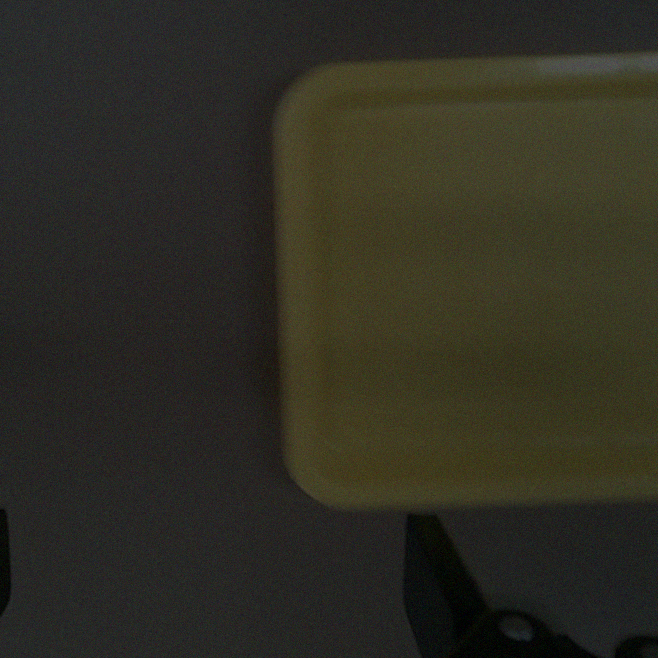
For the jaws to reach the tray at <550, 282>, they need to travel 19.1 cm to the right, 3.1 cm up and 24.8 cm forward.
